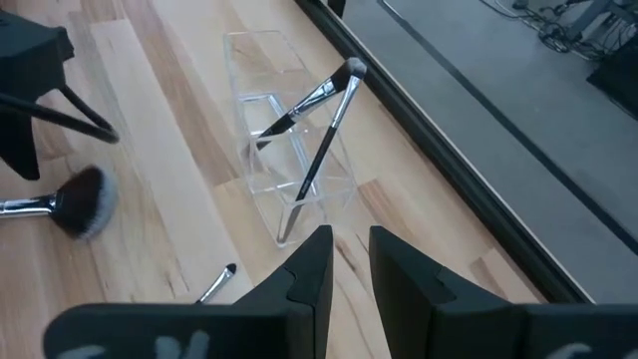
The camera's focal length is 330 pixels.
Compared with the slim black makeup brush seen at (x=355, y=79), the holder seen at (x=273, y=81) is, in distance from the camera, farther.
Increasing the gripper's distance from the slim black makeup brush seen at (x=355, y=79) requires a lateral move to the left.
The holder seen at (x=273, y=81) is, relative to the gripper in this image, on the left.
